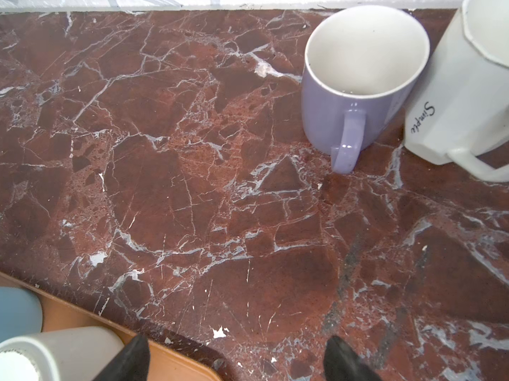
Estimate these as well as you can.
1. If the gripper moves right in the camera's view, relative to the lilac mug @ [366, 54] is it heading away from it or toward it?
Toward it
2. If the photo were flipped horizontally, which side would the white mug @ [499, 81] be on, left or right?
Left
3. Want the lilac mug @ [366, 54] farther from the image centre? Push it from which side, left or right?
Left
